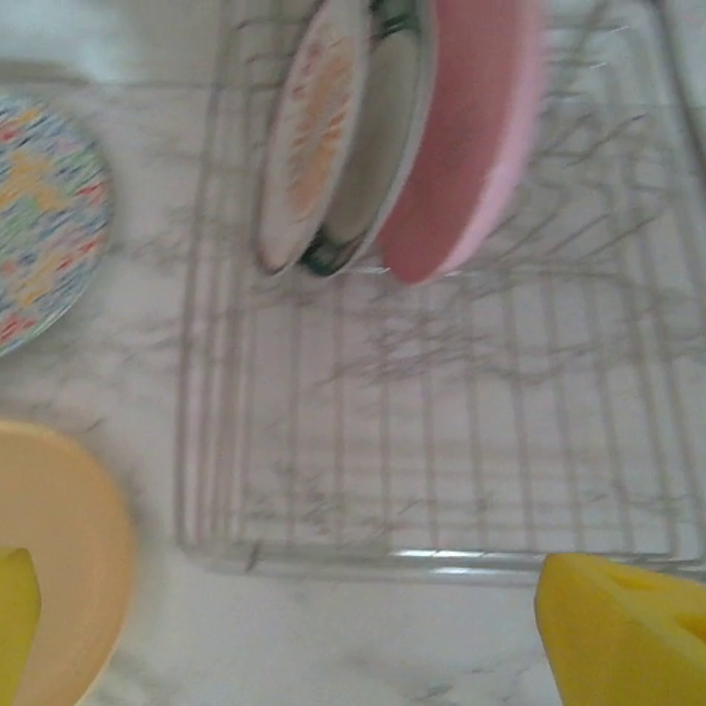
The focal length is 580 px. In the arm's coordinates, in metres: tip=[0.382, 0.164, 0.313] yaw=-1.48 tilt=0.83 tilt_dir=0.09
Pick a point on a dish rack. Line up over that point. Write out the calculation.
Dish rack: at (431, 552)
Spot straight below the gripper: (287, 596)
Gap right in the picture ≈ 0.095 m
Gap up in the picture ≈ 0.028 m
Picture right, in the arm's axes = (cos(yaw), sin(yaw)) = (cos(-1.48), sin(-1.48)) = (0.091, -0.996)
Picture up, in the arm's axes = (-sin(yaw), cos(yaw)) = (0.996, 0.091)
Move = gap right × picture right + gap up × picture up = 0.095 × (0.091, -0.996) + 0.028 × (0.996, 0.091) = (0.037, -0.092) m
New position = tip + move = (0.382, 0.164) + (0.037, -0.092) = (0.419, 0.072) m
Distance to move = √(0.037² + (-0.092)²) = 0.099 m
Lined up before moving (within 0.02 m)? 0.099 ≥ 0.02, so no
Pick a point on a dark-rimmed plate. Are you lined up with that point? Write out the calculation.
Dark-rimmed plate: at (384, 147)
Spot straight below the gripper: (287, 596)
Gap right in the picture ≈ 0.051 m
Gap up in the picture ≈ 0.218 m
Picture right, in the arm's axes = (cos(yaw), sin(yaw)) = (cos(-1.48), sin(-1.48)) = (0.091, -0.996)
Picture up, in the arm's axes = (-sin(yaw), cos(yaw)) = (0.996, 0.091)
Move = gap right × picture right + gap up × picture up = 0.051 × (0.091, -0.996) + 0.218 × (0.996, 0.091) = (0.222, -0.031) m
New position = tip + move = (0.382, 0.164) + (0.222, -0.031) = (0.604, 0.133) m
Distance to move = √(0.222² + (-0.031)²) = 0.224 m
Lined up (within 0.02 m)? 0.224 ≥ 0.02, so no
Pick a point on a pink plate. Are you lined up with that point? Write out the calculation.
Pink plate: at (469, 133)
Spot straight below the gripper: (287, 596)
Gap right in the picture ≈ 0.089 m
Gap up in the picture ≈ 0.210 m
Picture right, in the arm's axes = (cos(yaw), sin(yaw)) = (cos(-1.48), sin(-1.48)) = (0.091, -0.996)
Picture up, in the arm's axes = (-sin(yaw), cos(yaw)) = (0.996, 0.091)
Move = gap right × picture right + gap up × picture up = 0.089 × (0.091, -0.996) + 0.210 × (0.996, 0.091) = (0.217, -0.070) m
New position = tip + move = (0.382, 0.164) + (0.217, -0.070) = (0.599, 0.094) m
Distance to move = √(0.217² + (-0.070)²) = 0.228 m
Lined up (within 0.02 m)? 0.228 ≥ 0.02, so no
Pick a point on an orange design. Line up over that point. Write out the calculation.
Orange design: at (314, 133)
Spot straight below the gripper: (287, 596)
Gap right in the picture ≈ 0.017 m
Gap up in the picture ≈ 0.280 m
Picture right, in the arm's axes = (cos(yaw), sin(yaw)) = (cos(-1.48), sin(-1.48)) = (0.091, -0.996)
Picture up, in the arm's axes = (-sin(yaw), cos(yaw)) = (0.996, 0.091)
Move = gap right × picture right + gap up × picture up = 0.017 × (0.091, -0.996) + 0.280 × (0.996, 0.091) = (0.280, 0.009) m
New position = tip + move = (0.382, 0.164) + (0.280, 0.009) = (0.662, 0.173) m
Distance to move = √(0.280² + 0.009²) = 0.280 m
Lined up before moving (within 0.02 m)? 0.280 ≥ 0.02, so no
